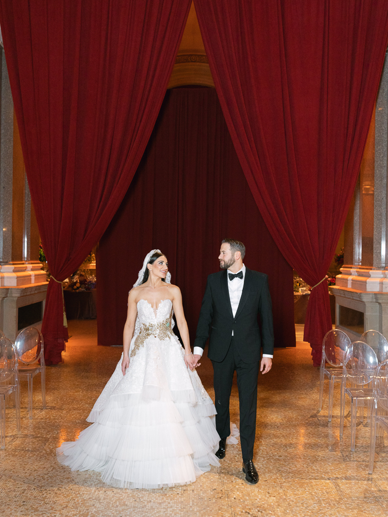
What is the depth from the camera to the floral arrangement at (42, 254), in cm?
1046.1
